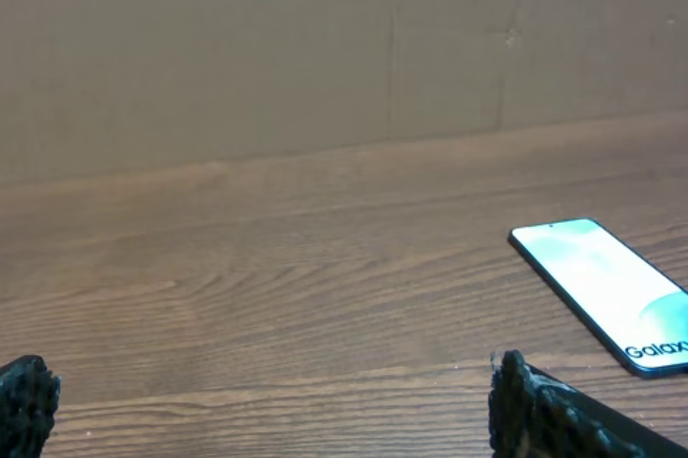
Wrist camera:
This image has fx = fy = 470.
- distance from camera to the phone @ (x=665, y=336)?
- 28.6cm
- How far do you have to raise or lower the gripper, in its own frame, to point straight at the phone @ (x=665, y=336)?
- Down 12.0cm
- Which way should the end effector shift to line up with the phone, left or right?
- Right
